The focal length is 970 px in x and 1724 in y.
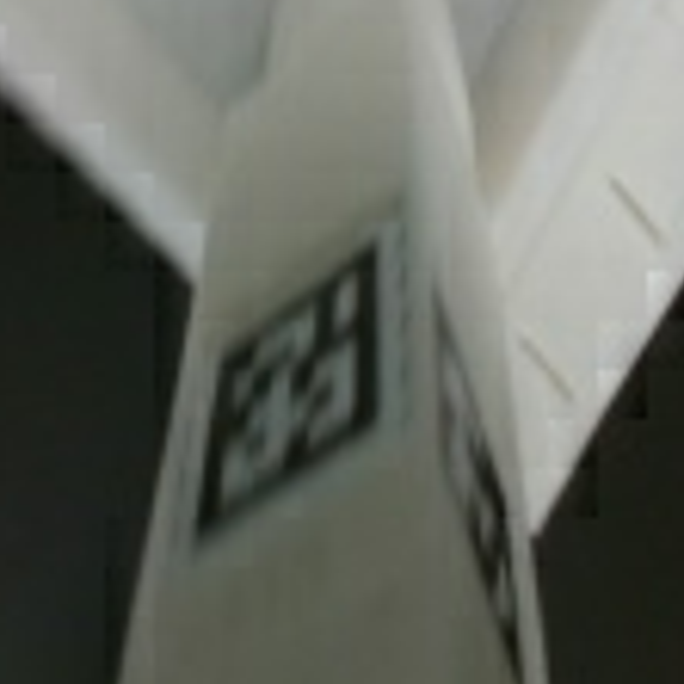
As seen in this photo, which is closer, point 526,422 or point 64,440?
point 526,422

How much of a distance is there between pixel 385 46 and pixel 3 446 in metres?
0.110

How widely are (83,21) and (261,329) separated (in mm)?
66

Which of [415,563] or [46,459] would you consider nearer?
[415,563]

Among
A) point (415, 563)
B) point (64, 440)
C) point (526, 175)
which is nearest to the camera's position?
point (415, 563)

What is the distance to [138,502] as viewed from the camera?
204 mm

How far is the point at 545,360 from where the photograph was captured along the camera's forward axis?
16.2 centimetres

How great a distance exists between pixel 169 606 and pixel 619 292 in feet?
0.295

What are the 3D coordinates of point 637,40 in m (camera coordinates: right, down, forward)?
(0.043, -0.025, 0.146)

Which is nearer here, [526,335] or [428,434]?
[428,434]

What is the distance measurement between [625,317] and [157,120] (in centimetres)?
7.8

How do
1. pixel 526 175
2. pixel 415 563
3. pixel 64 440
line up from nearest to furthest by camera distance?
pixel 415 563
pixel 526 175
pixel 64 440

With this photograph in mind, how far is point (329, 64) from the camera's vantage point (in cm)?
13.6

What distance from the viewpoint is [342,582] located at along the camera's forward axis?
0.083 metres

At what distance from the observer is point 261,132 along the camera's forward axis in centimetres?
13.6

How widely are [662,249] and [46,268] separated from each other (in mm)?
112

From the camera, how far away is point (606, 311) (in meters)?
0.159

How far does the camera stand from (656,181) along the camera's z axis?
0.499 feet

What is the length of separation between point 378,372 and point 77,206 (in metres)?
0.105

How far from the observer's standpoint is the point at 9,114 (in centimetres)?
17.7

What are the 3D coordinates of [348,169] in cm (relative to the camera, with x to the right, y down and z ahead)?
(0.1, -1.2, 11.7)

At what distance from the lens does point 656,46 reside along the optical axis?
14.6 centimetres

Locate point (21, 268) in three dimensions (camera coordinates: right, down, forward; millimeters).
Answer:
(-63, -8, 187)
